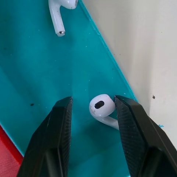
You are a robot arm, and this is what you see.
depth to the earbuds at (101, 106) ... 0.09 m
point (48, 10) observed depth ... 0.10 m
camera-to-point (35, 98) distance ... 0.10 m
straight-line distance the earbuds at (101, 106) to point (48, 10) ... 0.07 m
point (18, 21) z-depth ... 0.10 m
nearest to cam (point (158, 53)|point (140, 142)) ... Point (140, 142)
point (121, 58) distance to camera ... 0.11 m
point (159, 66) depth value ... 0.12 m
